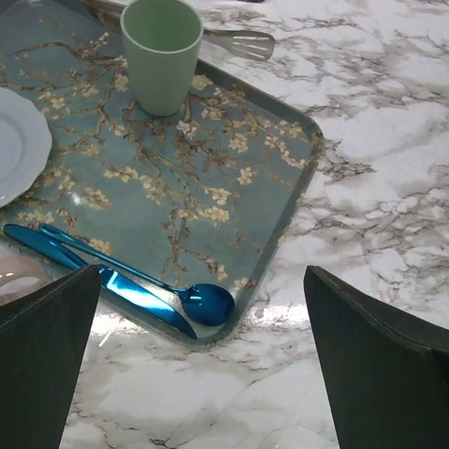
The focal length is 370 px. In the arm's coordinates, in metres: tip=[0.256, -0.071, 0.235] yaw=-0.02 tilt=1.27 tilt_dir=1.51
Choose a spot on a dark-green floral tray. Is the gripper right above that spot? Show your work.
Dark-green floral tray: pixel (188, 195)
Spot straight below the gripper: (178, 334)
Error right in the picture ≈ 0.006 m
Error up in the picture ≈ 0.146 m
Picture right, in the arm's axes = (cos(yaw), sin(yaw)) = (cos(-0.02), sin(-0.02)) = (1.000, -0.020)
Picture up, in the arm's axes = (-sin(yaw), cos(yaw)) = (0.020, 1.000)
Move = error right · picture right + error up · picture up = 0.006 · (1.000, -0.020) + 0.146 · (0.020, 1.000) = (0.009, 0.146) m
Target = tip + move = (0.256, -0.071) + (0.009, 0.146) = (0.265, 0.075) m
Distance to move = √(0.009² + 0.146²) = 0.146 m
Lined up (within 0.02 m)? 0.146 ≥ 0.02, so no
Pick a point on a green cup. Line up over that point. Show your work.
Green cup: pixel (163, 30)
Spot straight below the gripper: (178, 334)
Error right in the picture ≈ -0.031 m
Error up in the picture ≈ 0.296 m
Picture right, in the arm's axes = (cos(yaw), sin(yaw)) = (cos(-0.02), sin(-0.02)) = (1.000, -0.020)
Picture up, in the arm's axes = (-sin(yaw), cos(yaw)) = (0.020, 1.000)
Move = error right · picture right + error up · picture up = -0.031 · (1.000, -0.020) + 0.296 · (0.020, 1.000) = (-0.025, 0.297) m
Target = tip + move = (0.256, -0.071) + (-0.025, 0.297) = (0.231, 0.226) m
Distance to move = √((-0.025)² + 0.297²) = 0.298 m
Lined up before the move (within 0.02 m)? 0.298 ≥ 0.02, so no
